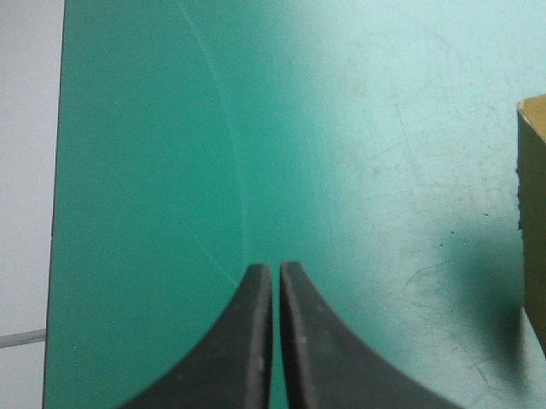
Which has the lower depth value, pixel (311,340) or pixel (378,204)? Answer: pixel (311,340)
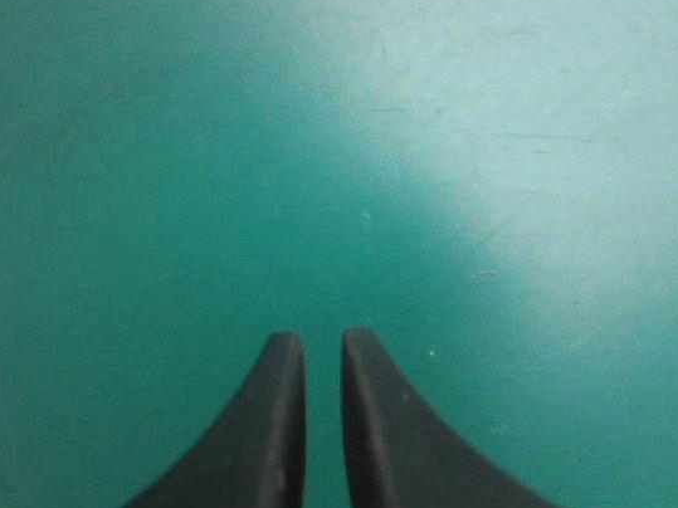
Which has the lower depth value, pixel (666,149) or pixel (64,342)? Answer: pixel (666,149)
